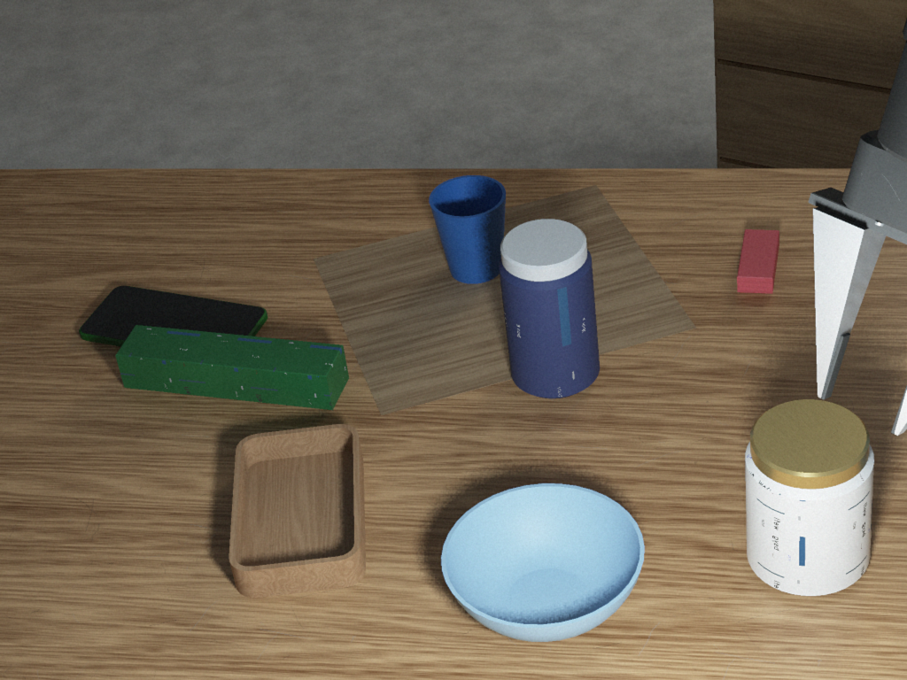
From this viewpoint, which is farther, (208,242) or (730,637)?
(208,242)

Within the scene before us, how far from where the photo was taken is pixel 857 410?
144.0 cm

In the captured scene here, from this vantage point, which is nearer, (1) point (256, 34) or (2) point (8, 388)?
(2) point (8, 388)

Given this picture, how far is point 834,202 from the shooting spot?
929 millimetres

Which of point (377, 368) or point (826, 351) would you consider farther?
point (377, 368)

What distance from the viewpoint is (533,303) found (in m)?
1.426

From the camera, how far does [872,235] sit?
928 millimetres

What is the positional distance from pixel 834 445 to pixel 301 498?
1.387ft

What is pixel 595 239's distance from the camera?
65.41 inches

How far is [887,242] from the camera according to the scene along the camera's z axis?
1611mm

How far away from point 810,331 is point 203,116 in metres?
2.058

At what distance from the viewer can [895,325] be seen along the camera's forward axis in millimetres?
1518

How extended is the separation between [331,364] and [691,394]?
0.293 m

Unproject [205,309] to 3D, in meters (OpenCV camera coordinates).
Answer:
(-0.221, -0.027, 1.628)

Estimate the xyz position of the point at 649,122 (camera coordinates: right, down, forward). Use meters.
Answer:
(0.343, -0.380, 3.207)

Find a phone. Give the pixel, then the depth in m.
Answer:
(166, 314), 1.628 m

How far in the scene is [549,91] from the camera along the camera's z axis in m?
3.328

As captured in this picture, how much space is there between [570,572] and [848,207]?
18.96 inches
